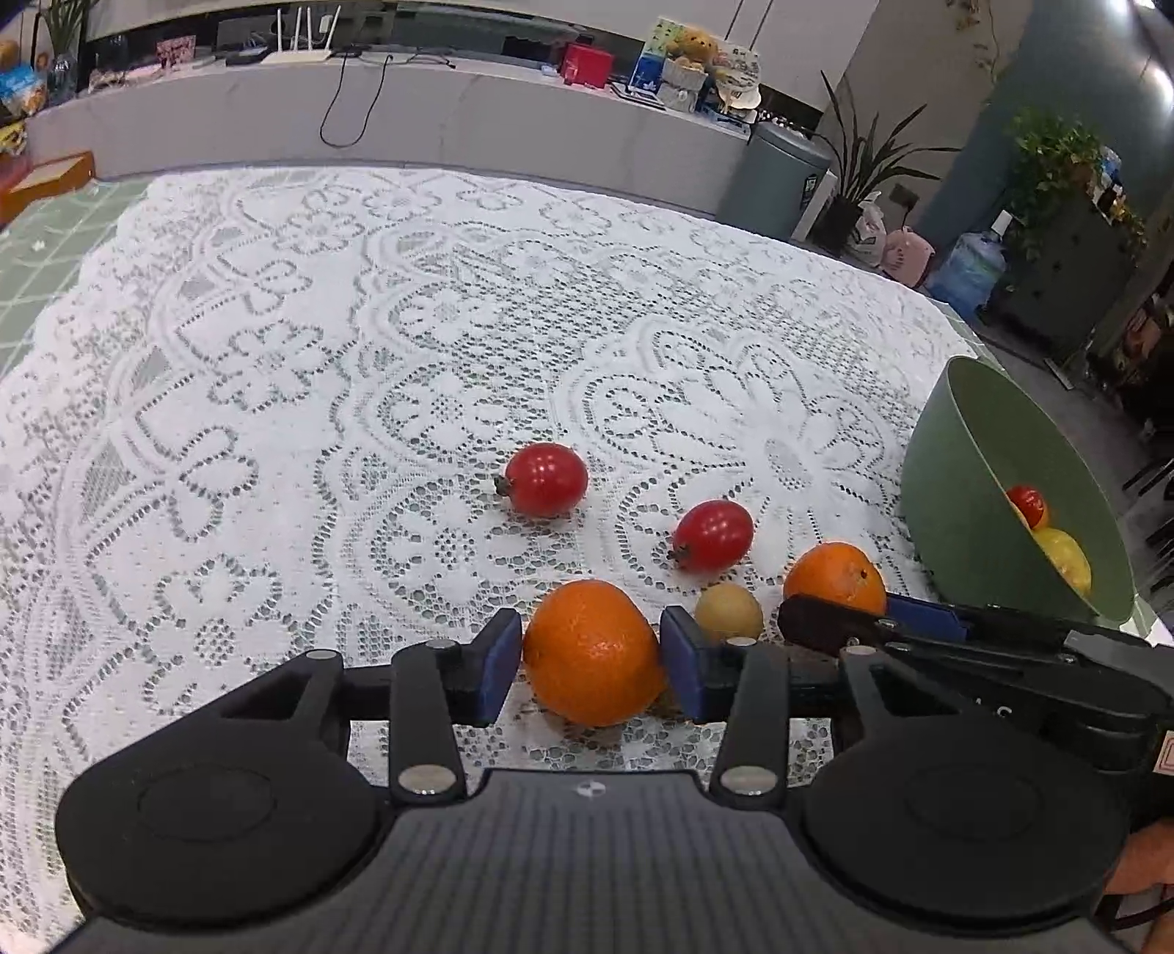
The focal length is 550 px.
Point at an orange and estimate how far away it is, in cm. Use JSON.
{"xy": [593, 650], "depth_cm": 14.0}
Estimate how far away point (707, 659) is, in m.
0.110
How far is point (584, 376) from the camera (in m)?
0.286
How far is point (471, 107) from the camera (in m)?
1.246
